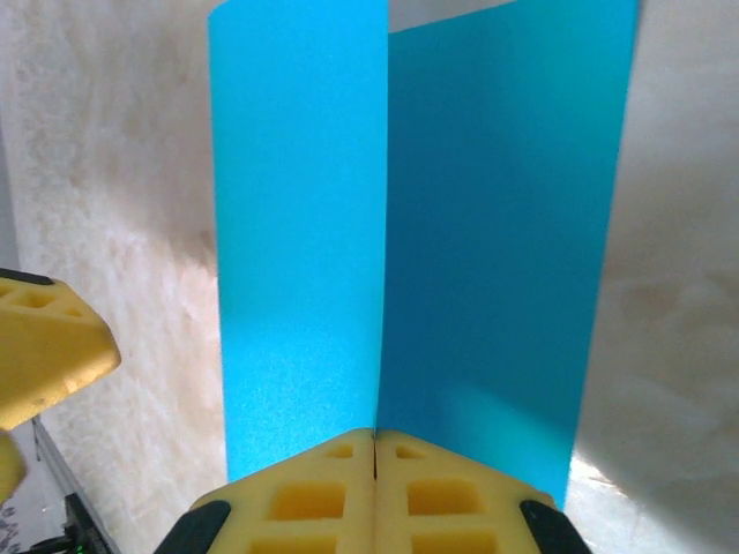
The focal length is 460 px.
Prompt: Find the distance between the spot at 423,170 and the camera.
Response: 10.5 centimetres.

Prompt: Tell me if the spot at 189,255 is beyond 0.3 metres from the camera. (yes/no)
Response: No.

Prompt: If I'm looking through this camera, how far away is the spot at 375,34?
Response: 8.0 centimetres.

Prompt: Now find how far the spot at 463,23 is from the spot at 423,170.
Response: 3.2 centimetres.

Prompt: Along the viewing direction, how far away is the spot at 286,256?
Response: 10.0 centimetres.

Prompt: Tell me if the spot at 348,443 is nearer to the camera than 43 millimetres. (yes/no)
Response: No.

